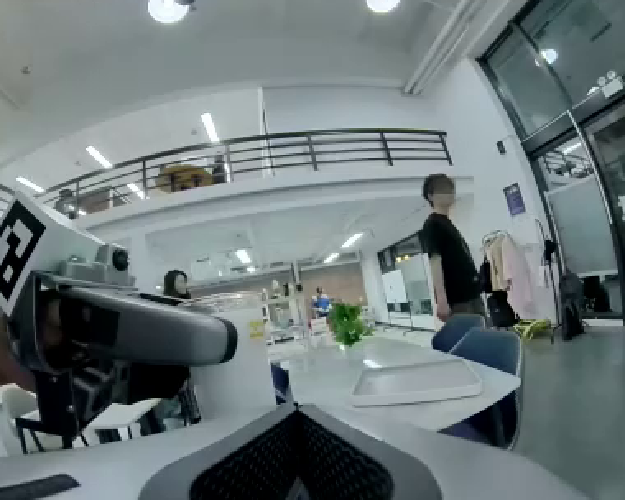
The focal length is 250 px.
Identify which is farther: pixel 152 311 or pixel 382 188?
pixel 382 188

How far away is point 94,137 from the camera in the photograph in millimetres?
3804

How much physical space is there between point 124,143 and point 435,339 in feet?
20.116

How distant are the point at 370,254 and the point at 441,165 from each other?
11.913ft

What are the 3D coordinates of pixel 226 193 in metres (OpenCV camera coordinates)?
(-1.125, -0.764, 3.149)

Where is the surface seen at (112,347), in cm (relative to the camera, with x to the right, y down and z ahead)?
(-9.7, 4.5, 9.3)

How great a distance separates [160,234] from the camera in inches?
124.60

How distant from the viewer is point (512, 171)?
10.284 ft

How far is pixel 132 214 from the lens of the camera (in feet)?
9.427

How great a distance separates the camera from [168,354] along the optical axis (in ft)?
0.321

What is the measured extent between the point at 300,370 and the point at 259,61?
15.149ft

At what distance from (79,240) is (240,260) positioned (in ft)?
16.254

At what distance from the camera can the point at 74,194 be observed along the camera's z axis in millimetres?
3061

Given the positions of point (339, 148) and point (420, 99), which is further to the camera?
point (420, 99)

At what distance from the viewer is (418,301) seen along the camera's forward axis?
5857mm

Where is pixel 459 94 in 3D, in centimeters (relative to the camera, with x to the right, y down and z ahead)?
(262.3, -283.2, 381.8)

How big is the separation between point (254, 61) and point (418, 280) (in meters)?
5.692

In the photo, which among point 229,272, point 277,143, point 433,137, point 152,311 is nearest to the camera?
point 152,311

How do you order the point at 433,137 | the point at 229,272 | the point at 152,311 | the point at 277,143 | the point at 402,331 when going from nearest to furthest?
the point at 152,311 < the point at 229,272 < the point at 277,143 < the point at 433,137 < the point at 402,331

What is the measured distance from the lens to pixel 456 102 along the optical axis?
3942mm

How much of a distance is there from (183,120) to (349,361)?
5192 mm

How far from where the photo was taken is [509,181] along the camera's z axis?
126.60 inches

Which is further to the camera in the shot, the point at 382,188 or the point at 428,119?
the point at 428,119
